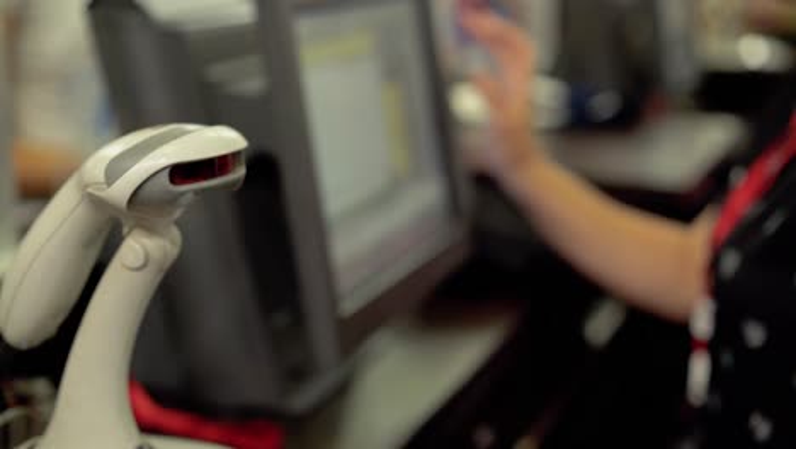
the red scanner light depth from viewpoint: 97 cm
